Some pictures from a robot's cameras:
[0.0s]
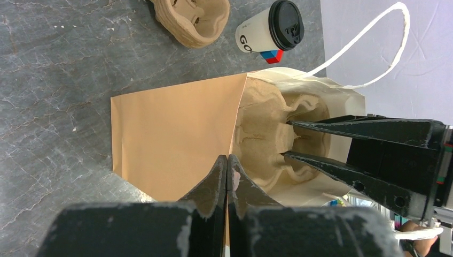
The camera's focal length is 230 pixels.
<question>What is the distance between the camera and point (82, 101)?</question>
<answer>~313 millimeters.</answer>
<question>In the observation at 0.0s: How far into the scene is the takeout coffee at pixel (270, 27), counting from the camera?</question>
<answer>~405 millimeters.</answer>
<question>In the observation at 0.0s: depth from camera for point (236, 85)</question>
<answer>~148 millimeters.</answer>
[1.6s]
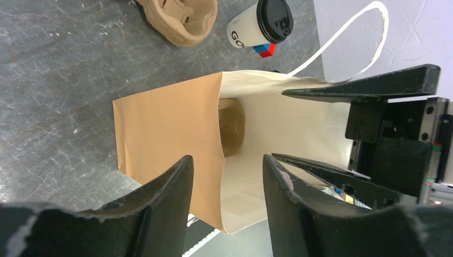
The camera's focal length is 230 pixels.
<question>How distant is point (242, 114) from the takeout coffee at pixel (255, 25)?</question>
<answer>~165 millimeters.</answer>
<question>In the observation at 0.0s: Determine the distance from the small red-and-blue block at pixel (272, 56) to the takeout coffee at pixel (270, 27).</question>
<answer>~136 millimeters.</answer>
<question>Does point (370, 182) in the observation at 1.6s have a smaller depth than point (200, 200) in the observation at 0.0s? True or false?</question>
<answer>False.</answer>
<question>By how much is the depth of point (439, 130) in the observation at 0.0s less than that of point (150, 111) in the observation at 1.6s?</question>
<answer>80 millimeters.</answer>
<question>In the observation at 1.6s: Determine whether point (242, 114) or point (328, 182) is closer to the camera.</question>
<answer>Point (328, 182).</answer>
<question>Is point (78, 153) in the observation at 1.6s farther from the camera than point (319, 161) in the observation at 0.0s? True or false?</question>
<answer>True.</answer>
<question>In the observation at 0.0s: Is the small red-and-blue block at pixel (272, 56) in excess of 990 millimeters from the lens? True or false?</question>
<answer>False.</answer>
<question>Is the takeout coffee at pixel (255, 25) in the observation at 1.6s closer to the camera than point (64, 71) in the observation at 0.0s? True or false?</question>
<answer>False.</answer>
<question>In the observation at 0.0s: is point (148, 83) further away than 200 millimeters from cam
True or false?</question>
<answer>True.</answer>
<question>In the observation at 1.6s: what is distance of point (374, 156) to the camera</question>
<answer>~210 millimeters.</answer>
